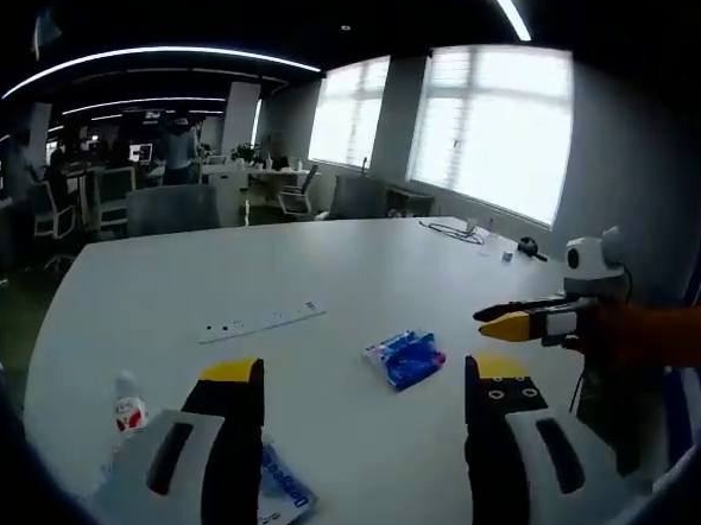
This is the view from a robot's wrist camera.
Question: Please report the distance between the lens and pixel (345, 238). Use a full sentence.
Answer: From the viewpoint of this photo, pixel (345, 238) is 1.018 metres away.

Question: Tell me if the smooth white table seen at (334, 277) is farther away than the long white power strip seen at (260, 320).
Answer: Yes

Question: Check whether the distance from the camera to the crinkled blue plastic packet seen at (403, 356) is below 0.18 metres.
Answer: No

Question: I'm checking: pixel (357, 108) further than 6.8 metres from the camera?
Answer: No

